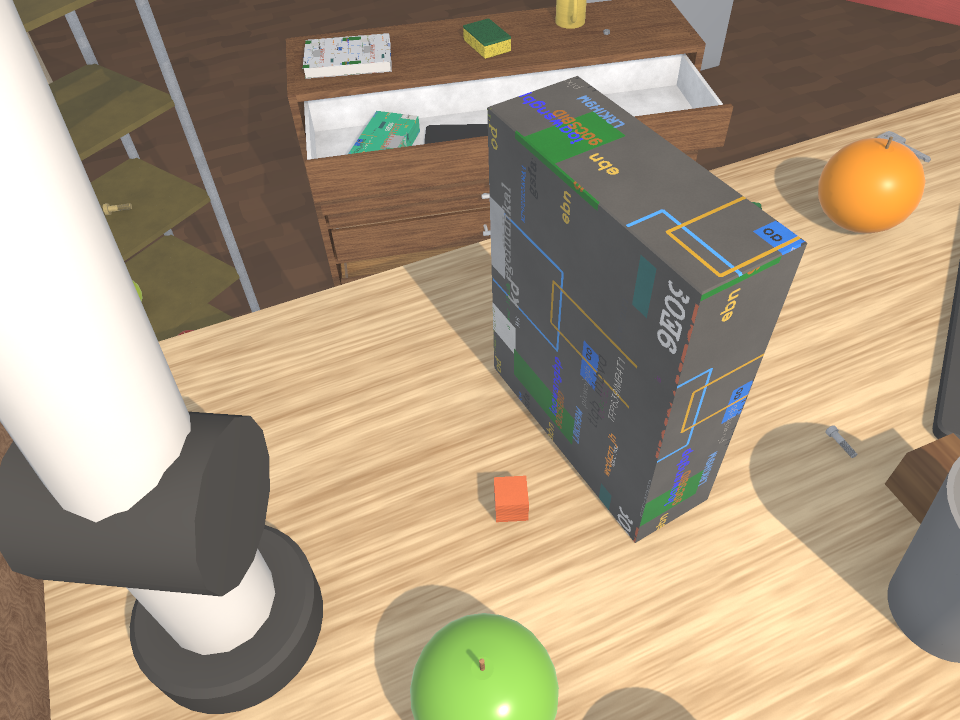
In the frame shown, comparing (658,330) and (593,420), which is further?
(593,420)

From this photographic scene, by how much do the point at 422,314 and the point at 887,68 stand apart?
269.1 centimetres

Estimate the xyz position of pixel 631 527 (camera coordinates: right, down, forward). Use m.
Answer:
(0.095, 0.105, 0.468)

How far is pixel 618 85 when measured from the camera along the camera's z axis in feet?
5.546

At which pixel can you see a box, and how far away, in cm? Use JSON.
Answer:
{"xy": [627, 296], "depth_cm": 35.8}

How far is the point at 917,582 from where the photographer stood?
0.401 m

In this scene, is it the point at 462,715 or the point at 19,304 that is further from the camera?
the point at 462,715

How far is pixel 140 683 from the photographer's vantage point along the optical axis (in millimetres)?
427

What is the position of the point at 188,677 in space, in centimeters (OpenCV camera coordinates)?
(-15.4, 16.8, 39.4)

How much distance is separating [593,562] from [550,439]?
0.313 ft

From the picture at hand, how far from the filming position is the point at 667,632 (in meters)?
0.437

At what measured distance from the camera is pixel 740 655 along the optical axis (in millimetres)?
427

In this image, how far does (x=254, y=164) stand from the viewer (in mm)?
2373

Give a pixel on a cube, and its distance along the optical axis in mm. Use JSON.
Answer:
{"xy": [511, 499], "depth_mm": 473}

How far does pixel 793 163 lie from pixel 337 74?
44.05 inches

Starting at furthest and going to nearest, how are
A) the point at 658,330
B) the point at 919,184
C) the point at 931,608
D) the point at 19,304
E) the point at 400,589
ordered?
the point at 919,184, the point at 400,589, the point at 931,608, the point at 658,330, the point at 19,304

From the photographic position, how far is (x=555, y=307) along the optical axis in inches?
17.05

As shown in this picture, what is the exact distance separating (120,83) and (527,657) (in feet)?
4.700

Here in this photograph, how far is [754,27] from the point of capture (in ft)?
9.370
